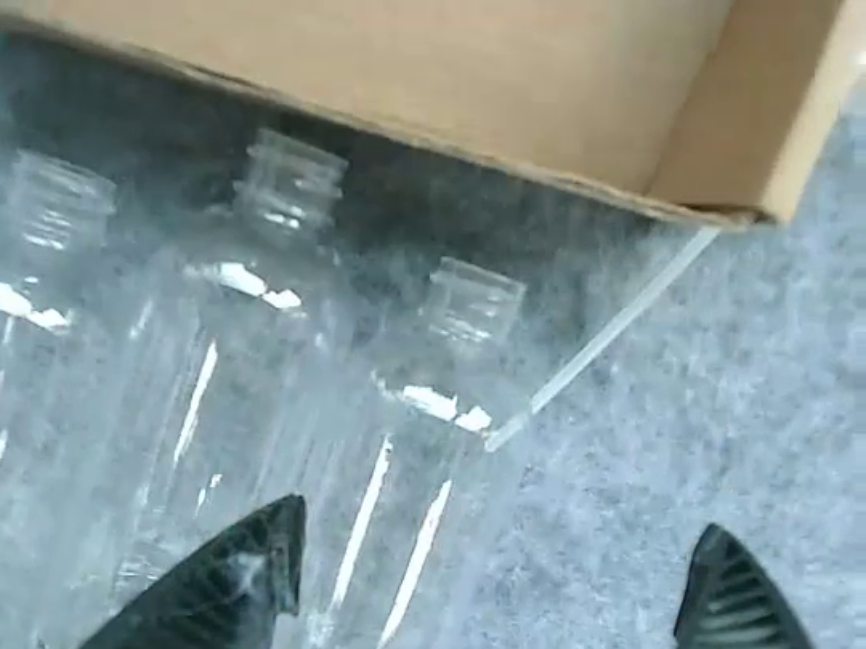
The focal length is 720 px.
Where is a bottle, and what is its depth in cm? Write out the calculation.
Location: (408, 511)
Endpoints: (319, 501), (483, 551)
Span in the image = √((483 − 319)² + (551 − 501)²) = 171 px
Actual span ≈ 4.1 cm
Depth = focal length × actual span / span in the image = 720 × 4.1 / 171 = 17.3 cm
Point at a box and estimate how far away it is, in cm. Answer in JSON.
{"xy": [661, 108], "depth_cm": 15.0}
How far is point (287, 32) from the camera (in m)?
0.150
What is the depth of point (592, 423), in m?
0.164
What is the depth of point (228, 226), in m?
0.160
